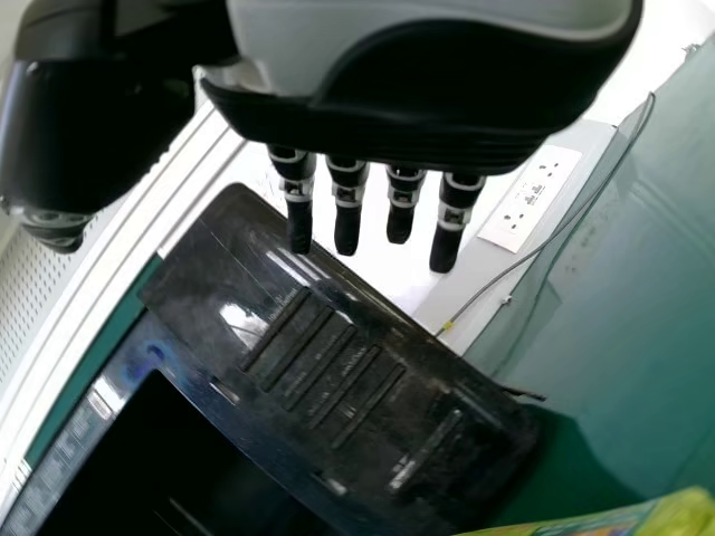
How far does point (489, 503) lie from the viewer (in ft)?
0.693

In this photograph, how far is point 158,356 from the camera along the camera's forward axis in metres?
0.252

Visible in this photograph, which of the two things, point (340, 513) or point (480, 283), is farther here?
point (480, 283)

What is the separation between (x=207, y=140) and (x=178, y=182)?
0.381 ft

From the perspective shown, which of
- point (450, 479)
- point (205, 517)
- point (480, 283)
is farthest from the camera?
point (480, 283)

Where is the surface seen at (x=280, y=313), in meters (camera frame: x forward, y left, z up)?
(0.235, 0.054, -0.042)

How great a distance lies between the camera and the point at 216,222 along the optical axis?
9.52 inches

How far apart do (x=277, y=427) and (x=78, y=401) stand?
0.170 m

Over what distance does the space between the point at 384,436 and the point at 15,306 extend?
42.40 inches

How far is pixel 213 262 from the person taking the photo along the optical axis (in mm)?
239

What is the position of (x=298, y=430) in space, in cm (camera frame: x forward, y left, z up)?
(22.6, 4.4, -11.3)

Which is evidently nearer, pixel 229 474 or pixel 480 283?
pixel 229 474

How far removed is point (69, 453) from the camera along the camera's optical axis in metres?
0.239

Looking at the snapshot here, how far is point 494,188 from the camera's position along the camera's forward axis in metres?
0.793

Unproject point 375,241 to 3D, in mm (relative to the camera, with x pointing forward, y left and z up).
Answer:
(800, -7, -1)

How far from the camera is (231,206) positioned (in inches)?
9.59

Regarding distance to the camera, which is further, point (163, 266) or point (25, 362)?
point (25, 362)

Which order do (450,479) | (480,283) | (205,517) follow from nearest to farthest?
(450,479) < (205,517) < (480,283)

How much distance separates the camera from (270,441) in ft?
0.809

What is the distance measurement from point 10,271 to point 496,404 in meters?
1.142

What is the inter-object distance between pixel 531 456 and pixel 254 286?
0.677 ft

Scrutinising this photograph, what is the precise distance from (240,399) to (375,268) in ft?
1.874

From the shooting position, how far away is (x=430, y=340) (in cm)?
23.8
